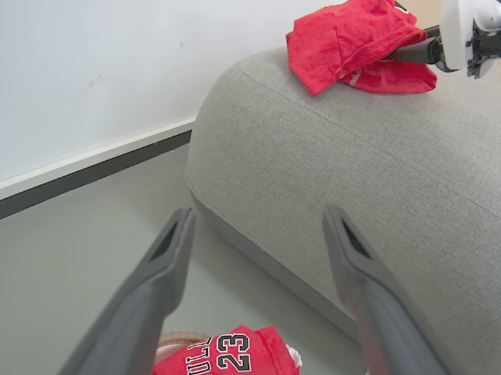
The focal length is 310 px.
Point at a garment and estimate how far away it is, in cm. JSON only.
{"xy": [344, 36], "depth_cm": 38.5}
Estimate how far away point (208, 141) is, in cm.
46.4
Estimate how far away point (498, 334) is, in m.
0.329
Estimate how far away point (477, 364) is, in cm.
35.6
